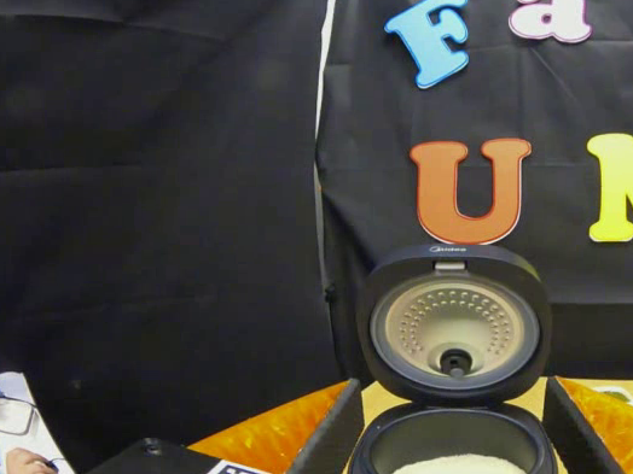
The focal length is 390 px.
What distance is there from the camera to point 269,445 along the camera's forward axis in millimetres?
105

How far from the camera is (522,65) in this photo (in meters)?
0.77

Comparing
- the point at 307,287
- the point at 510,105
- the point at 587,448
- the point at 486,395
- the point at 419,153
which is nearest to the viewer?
the point at 587,448

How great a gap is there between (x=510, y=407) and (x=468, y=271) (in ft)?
0.76

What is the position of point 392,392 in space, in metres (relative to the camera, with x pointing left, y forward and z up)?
(-0.082, 0.459, -0.229)

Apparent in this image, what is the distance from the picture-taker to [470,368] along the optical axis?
0.41 metres

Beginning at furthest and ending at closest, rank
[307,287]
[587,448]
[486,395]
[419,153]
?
[307,287] → [419,153] → [486,395] → [587,448]

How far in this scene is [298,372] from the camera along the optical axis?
1.04 meters

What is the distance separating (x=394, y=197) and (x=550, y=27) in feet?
2.18

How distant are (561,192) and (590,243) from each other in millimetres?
152

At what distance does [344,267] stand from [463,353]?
27.00 inches

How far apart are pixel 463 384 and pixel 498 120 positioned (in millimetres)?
720

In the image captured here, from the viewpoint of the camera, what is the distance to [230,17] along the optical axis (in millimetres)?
857

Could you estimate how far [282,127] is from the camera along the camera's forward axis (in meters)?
1.00

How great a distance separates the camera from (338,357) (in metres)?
1.13

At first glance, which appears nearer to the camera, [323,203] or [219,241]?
[219,241]

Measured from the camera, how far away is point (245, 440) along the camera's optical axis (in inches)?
4.22

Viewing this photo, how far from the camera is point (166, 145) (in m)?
0.83

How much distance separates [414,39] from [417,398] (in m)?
1.01

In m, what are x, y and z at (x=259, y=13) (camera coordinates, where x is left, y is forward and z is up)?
(0.225, 0.904, 0.671)

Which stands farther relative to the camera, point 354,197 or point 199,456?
point 354,197

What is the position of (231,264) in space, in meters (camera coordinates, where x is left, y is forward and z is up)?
(0.215, 0.943, -0.076)

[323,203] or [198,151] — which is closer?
[198,151]
